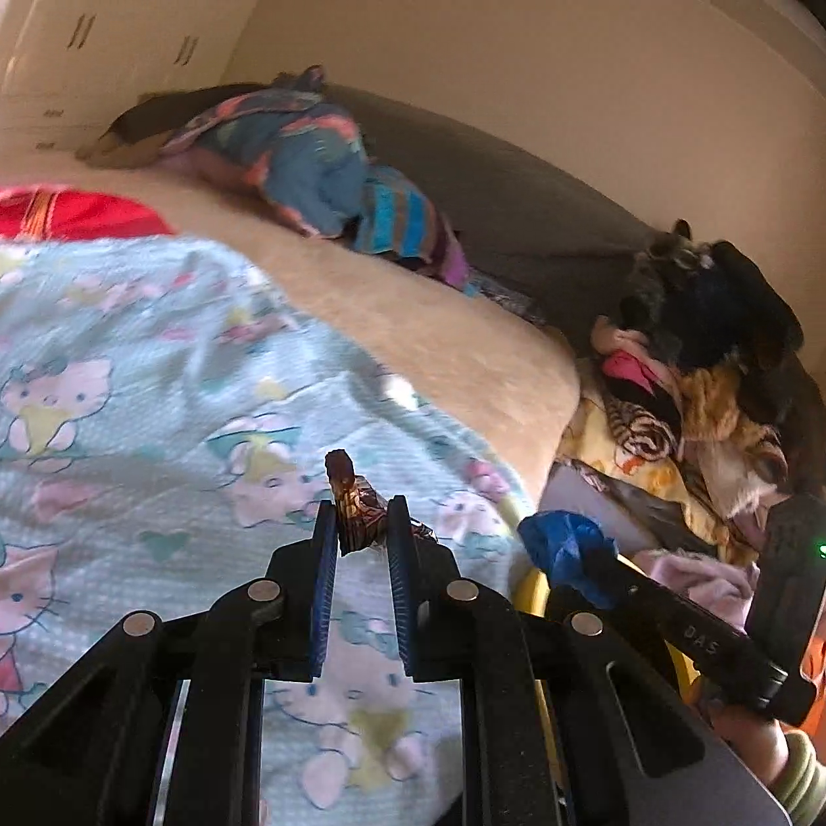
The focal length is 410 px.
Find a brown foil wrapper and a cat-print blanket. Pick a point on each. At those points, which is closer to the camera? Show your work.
Brown foil wrapper: at (362, 509), depth ≈ 12.1 cm
Cat-print blanket: at (98, 431), depth ≈ 24.4 cm
Comparison: 12.1 < 24.4
Closer: brown foil wrapper
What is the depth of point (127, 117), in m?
0.99
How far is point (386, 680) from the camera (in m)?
0.18
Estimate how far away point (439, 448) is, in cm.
37.5
